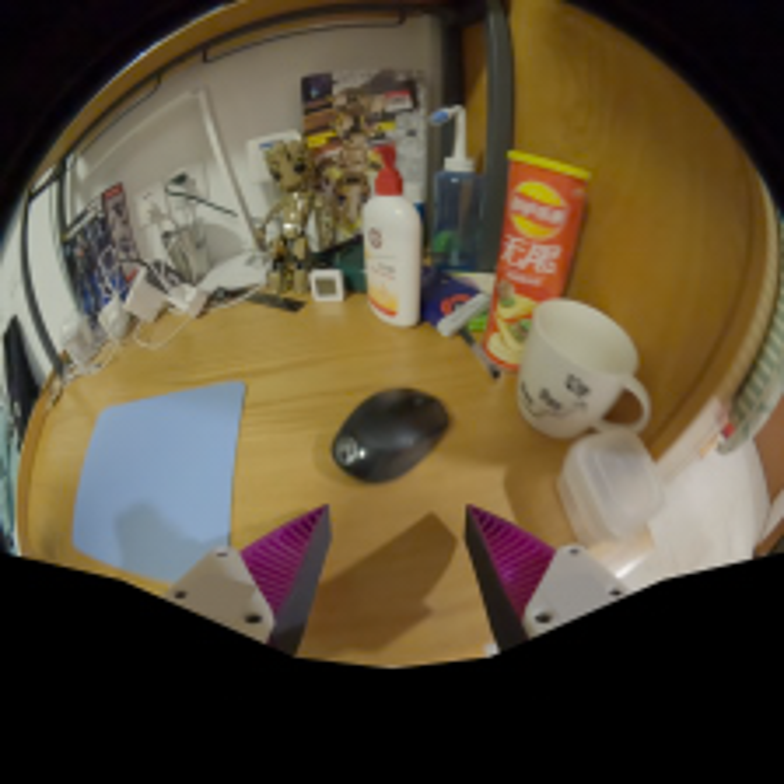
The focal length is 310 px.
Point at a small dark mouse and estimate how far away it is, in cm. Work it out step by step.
Position in the image: (386, 435)
Edge pixels: (360, 406), (414, 460)
Apparent size = √((414 − 360)² + (460 − 406)²) = 76 px
Real size ≈ 5.7 cm
Distance = focal length × real size / apparent size = 310 × 5.7 / 76 = 23.2 cm
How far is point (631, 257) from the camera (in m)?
0.174
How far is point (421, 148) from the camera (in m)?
0.373
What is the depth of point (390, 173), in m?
0.234
